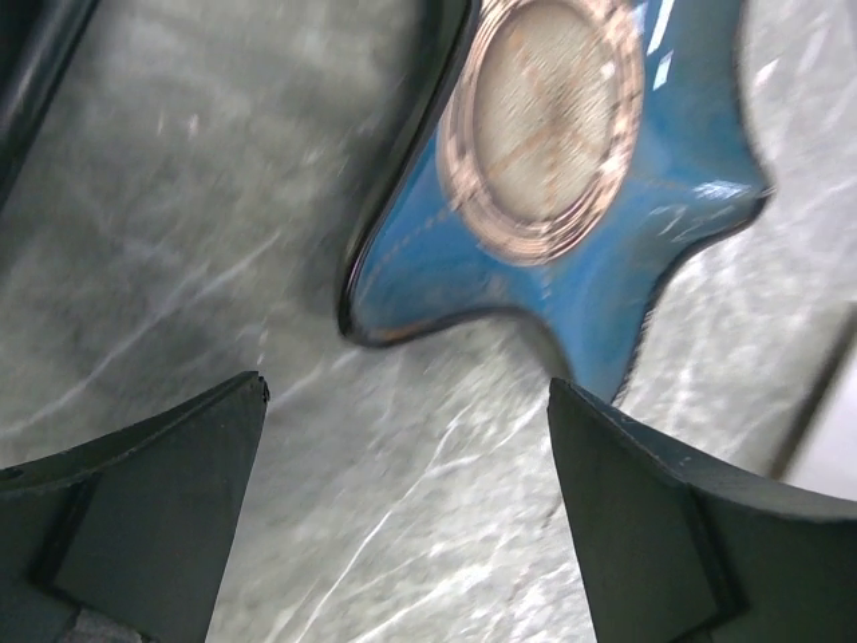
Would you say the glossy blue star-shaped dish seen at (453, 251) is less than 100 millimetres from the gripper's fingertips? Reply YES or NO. YES
